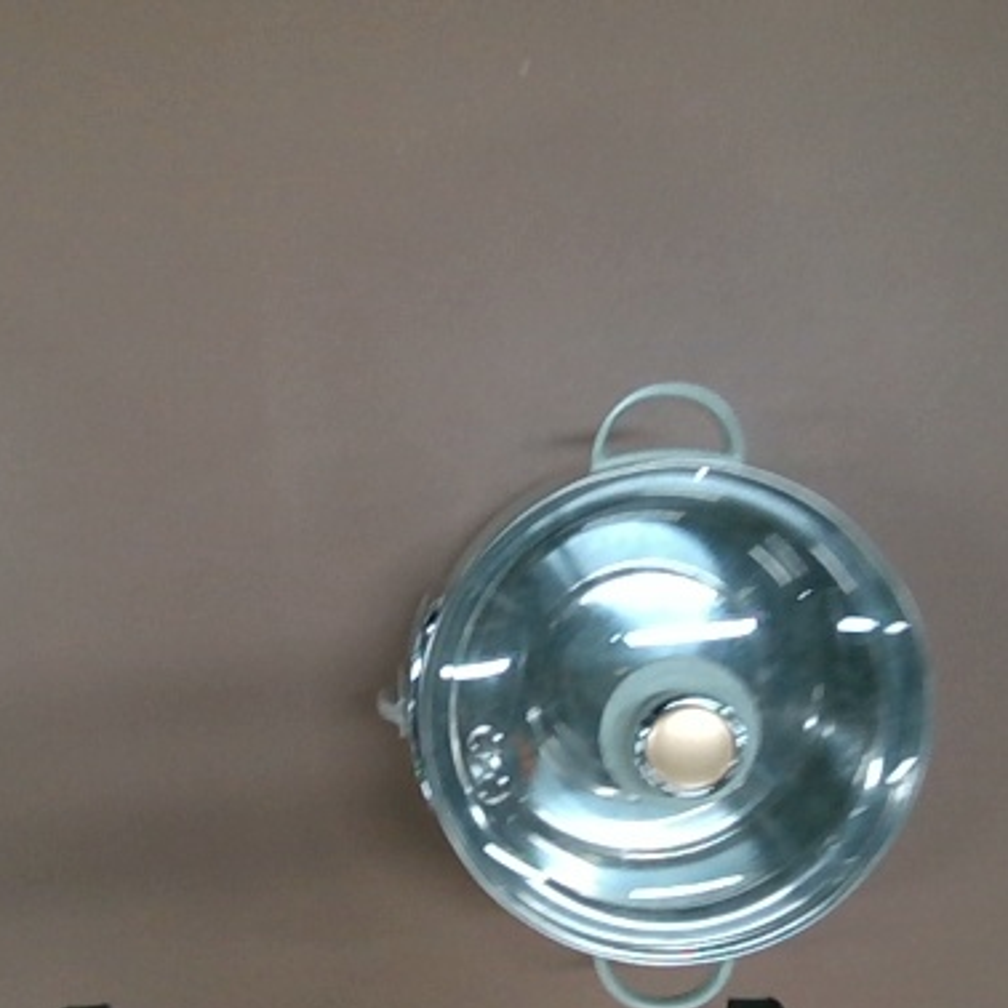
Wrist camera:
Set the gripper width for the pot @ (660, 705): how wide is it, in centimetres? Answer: approx. 24.4 cm
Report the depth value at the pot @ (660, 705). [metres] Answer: approx. 0.442 m
